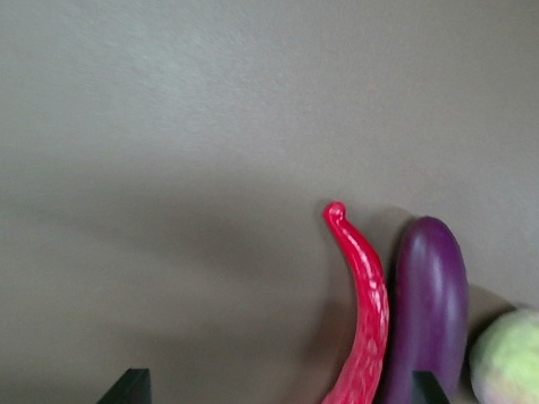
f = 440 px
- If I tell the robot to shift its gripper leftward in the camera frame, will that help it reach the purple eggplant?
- no
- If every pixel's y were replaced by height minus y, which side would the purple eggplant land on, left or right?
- right
